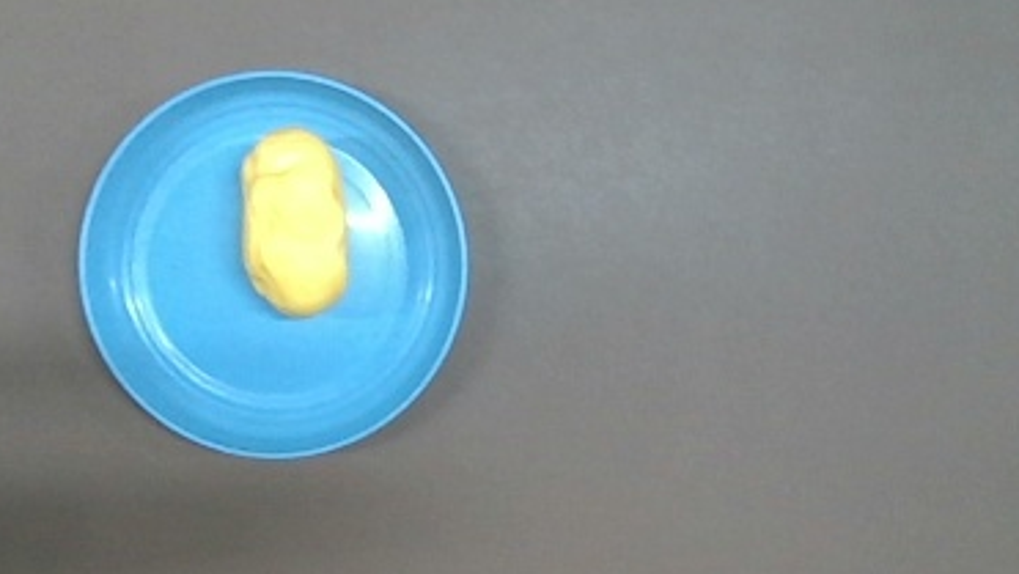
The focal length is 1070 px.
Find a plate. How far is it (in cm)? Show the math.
Location: (240, 377)
Edge pixels: (273, 72), (273, 457)
Span in the image = 457 - 72 = 385 px
Actual span ≈ 19.9 cm
Depth = focal length · actual span / span in the image = 1070 · 19.9 / 385 = 55.3 cm
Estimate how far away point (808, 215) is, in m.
0.572
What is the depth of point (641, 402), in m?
0.578
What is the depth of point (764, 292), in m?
0.575
